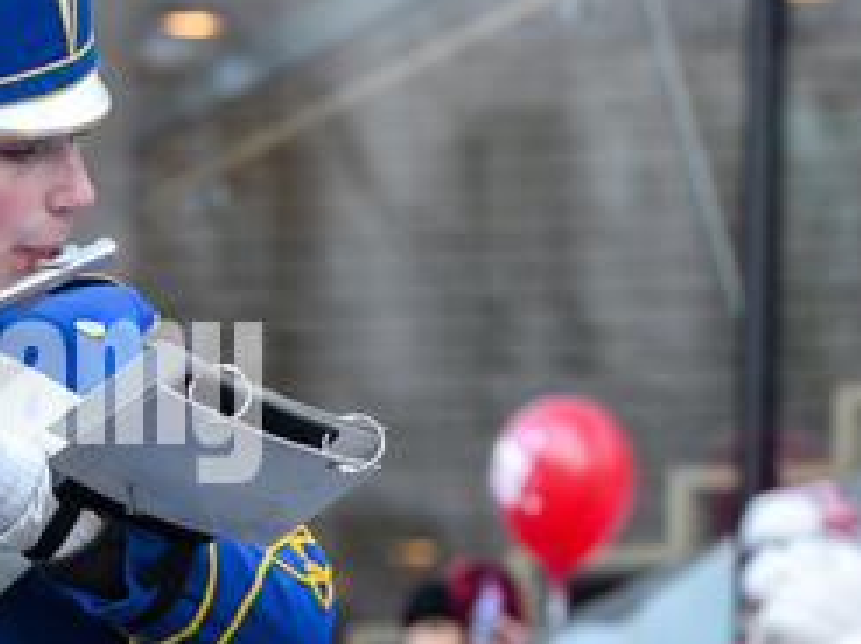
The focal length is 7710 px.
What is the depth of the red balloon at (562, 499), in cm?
1495.3
